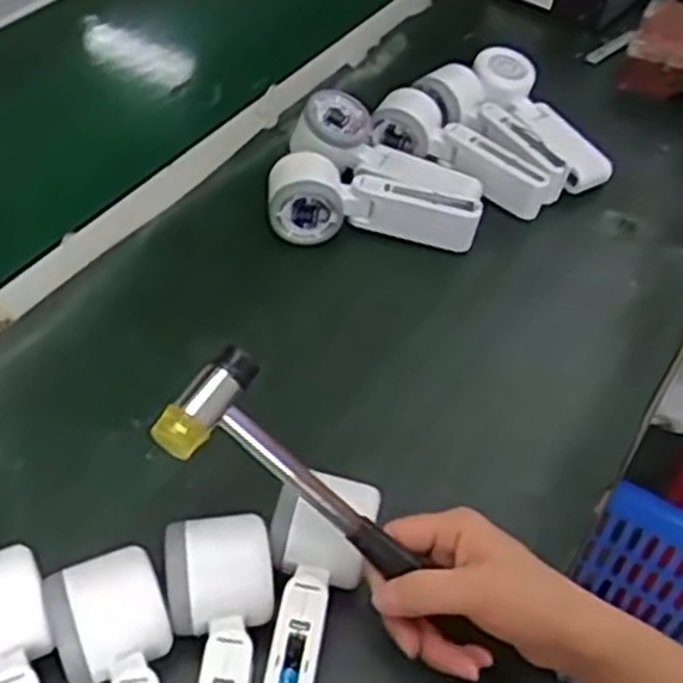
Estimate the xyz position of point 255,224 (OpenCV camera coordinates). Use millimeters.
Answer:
(-69, -94, 694)

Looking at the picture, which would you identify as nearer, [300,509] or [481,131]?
[300,509]

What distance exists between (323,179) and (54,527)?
32.6 centimetres

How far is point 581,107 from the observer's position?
0.883 metres

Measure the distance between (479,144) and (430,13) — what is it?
325 millimetres

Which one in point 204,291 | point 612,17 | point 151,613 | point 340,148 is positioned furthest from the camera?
point 612,17

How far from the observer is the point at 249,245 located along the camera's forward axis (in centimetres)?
68.7

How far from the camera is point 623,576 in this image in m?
1.069

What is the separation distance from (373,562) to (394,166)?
15.70 inches

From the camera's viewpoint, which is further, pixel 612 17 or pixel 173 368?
pixel 612 17

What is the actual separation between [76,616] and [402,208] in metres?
0.402

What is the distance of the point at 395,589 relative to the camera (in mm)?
447

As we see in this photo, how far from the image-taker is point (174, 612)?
458 millimetres

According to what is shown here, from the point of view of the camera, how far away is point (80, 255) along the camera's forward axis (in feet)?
2.386

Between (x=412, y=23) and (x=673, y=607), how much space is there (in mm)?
742

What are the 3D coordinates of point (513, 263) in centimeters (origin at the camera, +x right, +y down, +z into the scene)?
(14.5, -6.6, 73.7)

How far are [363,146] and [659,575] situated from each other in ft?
2.050

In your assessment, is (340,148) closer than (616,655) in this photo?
No

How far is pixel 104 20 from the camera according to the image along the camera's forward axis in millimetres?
1724

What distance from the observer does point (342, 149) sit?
746 mm

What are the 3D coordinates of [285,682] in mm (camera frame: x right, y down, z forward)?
(-27, 168, 436)

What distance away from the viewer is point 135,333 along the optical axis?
23.99 inches

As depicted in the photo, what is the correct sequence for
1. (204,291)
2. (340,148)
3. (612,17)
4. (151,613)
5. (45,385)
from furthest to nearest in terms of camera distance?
(612,17), (340,148), (204,291), (45,385), (151,613)
